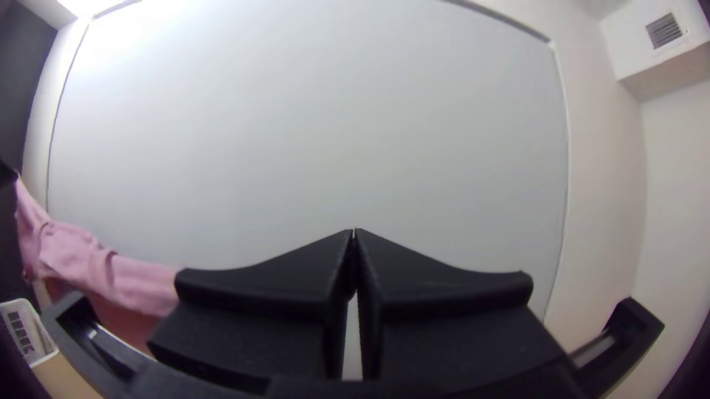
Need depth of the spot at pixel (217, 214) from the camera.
The camera is 43.7 cm from the spot at pixel (217, 214).
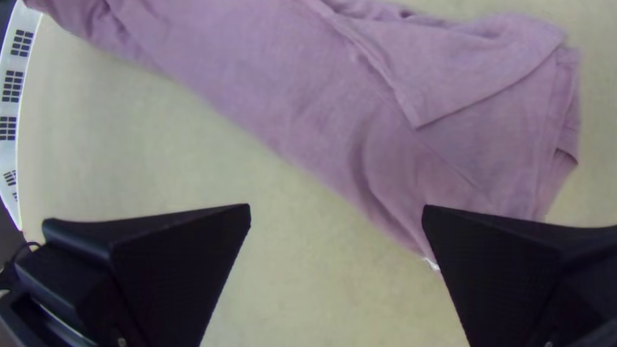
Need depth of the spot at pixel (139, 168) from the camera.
The camera is 23.4 cm from the spot at pixel (139, 168).
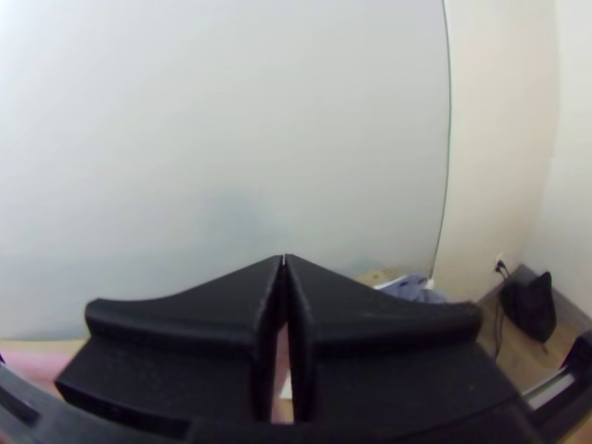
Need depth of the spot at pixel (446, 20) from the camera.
The camera is 46.7 cm from the spot at pixel (446, 20).
